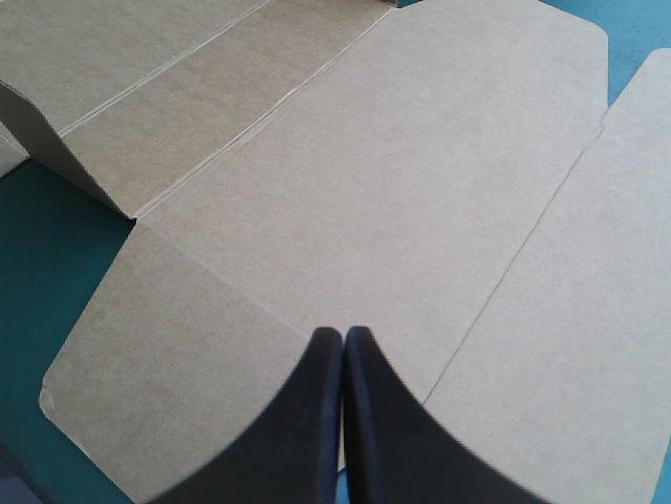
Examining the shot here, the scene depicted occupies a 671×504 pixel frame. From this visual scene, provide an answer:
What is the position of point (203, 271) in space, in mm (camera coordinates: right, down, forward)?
(-72, 24, 285)

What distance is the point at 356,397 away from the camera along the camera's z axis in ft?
0.288

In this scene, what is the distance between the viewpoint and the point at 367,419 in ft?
0.264

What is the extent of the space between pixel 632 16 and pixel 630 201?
0.217 m

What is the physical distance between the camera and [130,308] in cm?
27.0

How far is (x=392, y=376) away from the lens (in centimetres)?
9.5

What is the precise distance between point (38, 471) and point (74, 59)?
0.946 ft

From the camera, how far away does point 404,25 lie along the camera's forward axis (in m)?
0.428

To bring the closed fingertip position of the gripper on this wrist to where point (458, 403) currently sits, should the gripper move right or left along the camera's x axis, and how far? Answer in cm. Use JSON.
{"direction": "right", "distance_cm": 5.7}

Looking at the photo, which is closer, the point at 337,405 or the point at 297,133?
the point at 337,405

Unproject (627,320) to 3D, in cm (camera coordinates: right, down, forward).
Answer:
(15.4, 4.9, 27.4)

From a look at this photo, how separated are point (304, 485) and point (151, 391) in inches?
8.13

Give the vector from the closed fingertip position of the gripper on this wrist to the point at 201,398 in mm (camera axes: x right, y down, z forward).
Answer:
(-64, 48, 122)

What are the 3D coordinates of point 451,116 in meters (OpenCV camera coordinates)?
(0.082, -0.079, 0.365)

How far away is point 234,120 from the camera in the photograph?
35.6cm

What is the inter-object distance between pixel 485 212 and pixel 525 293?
0.186 feet

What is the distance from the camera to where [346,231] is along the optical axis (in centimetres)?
30.3

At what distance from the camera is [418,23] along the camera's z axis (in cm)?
43.1

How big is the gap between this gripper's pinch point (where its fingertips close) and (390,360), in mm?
141

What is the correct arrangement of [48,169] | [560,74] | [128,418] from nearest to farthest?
1. [128,418]
2. [48,169]
3. [560,74]

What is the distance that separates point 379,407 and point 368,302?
0.630ft

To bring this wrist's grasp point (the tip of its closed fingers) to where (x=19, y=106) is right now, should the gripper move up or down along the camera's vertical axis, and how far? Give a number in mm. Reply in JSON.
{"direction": "up", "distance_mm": 87}

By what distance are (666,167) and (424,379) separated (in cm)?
22.7

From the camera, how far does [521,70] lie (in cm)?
39.9

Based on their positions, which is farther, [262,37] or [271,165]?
[262,37]

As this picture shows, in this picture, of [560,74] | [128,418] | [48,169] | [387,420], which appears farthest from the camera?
[560,74]

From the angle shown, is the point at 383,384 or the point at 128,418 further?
the point at 128,418
